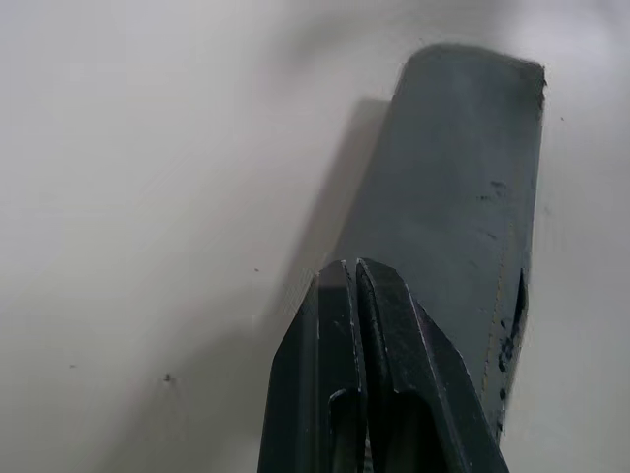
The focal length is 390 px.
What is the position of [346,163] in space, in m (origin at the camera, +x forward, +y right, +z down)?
(0.161, 0.013, -0.031)

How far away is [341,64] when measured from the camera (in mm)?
186

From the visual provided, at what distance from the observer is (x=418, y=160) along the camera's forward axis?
5.14 inches

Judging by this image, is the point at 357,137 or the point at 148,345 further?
the point at 357,137

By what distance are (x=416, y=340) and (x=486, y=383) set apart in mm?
44

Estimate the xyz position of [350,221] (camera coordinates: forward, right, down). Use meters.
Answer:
(0.124, 0.011, -0.006)

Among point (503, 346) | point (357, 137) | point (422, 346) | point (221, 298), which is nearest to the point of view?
point (422, 346)

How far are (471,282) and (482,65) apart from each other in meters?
0.091

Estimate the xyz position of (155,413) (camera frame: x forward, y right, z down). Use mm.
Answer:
(111, -47, 51)

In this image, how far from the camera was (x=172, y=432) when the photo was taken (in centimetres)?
10.9

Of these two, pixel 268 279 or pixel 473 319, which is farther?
pixel 268 279

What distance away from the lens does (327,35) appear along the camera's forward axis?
0.194m

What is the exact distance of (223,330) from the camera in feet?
0.407

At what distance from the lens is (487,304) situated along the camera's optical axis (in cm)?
10.6

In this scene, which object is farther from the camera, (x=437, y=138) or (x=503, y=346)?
(x=437, y=138)

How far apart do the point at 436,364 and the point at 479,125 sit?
10.3 centimetres

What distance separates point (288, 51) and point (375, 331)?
0.161 metres

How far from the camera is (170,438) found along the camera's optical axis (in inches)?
4.27

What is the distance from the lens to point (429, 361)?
0.204ft

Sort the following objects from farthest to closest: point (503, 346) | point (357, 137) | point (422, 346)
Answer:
point (357, 137)
point (503, 346)
point (422, 346)

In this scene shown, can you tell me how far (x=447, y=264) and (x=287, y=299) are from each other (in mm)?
53

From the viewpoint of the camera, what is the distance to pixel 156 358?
0.118m

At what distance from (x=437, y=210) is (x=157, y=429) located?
105 mm
